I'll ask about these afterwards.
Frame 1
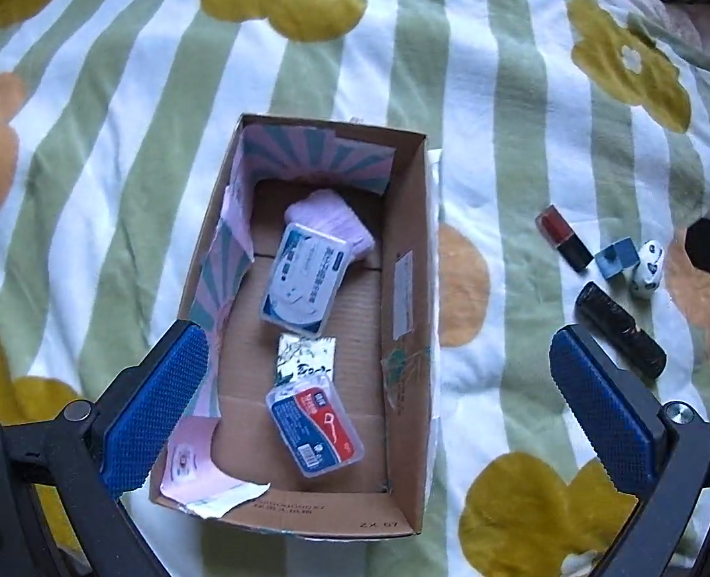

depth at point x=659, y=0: 546 mm
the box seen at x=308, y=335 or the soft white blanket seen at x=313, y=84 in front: the box
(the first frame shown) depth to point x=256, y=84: 419 mm
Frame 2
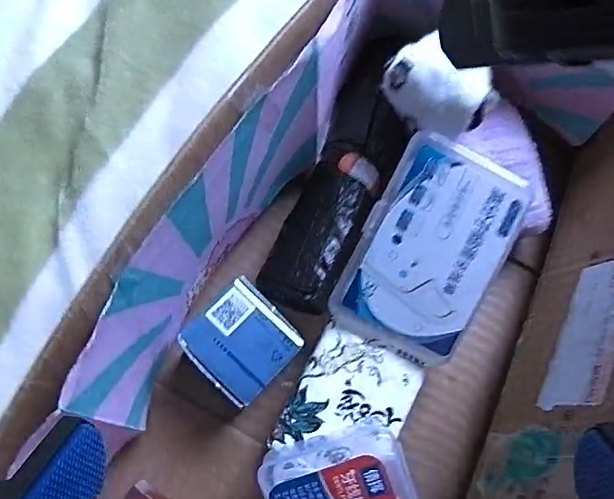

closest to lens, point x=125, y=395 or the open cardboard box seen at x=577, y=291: point x=125, y=395
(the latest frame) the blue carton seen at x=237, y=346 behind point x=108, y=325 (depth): 54 mm
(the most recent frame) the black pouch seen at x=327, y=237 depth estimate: 234 mm
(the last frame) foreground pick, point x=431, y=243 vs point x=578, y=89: point x=431, y=243
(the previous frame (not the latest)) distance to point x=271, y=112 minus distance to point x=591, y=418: 337 mm
